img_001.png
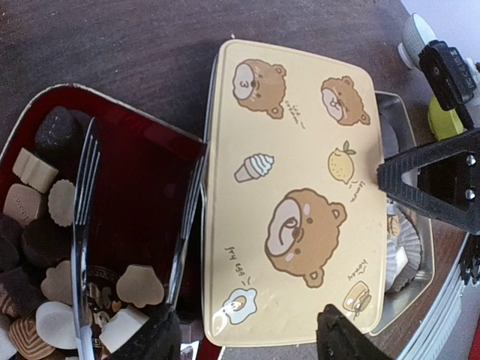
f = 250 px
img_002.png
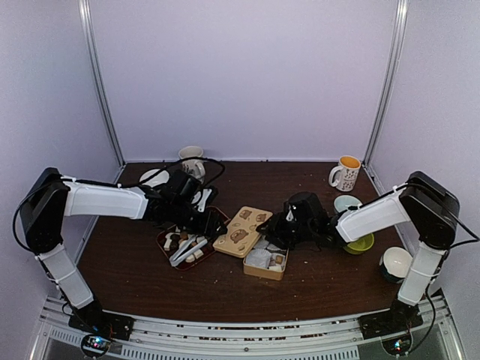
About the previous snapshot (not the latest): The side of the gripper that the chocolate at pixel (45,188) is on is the left.
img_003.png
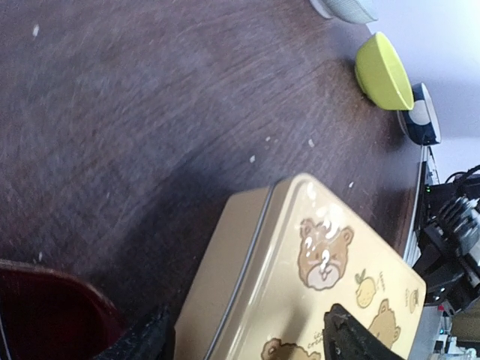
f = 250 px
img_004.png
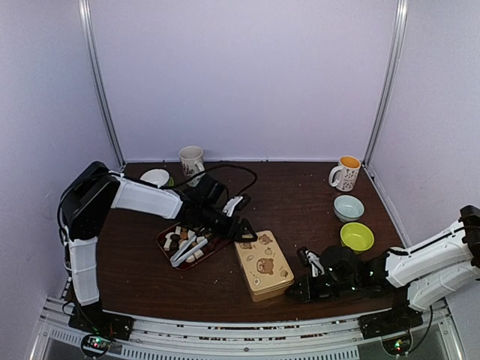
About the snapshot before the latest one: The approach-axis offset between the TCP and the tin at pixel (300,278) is 0.011 meters.
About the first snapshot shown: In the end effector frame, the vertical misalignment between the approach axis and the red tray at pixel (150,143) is 0.050 meters up.
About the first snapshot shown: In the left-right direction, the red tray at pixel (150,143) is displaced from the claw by 0.062 meters left.
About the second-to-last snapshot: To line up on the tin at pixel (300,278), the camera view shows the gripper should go up.
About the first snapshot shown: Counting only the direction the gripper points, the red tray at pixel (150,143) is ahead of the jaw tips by 0.086 meters.
